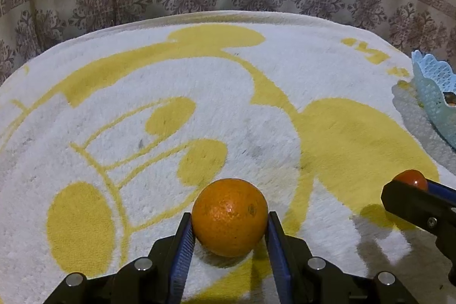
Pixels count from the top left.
Suppose the left side of the image were blacked out. Would the small red tomato at (413, 177) be hidden?

no

Compared with the right side of the image, does the left side show less or more of the small red tomato at (413, 177)?

less

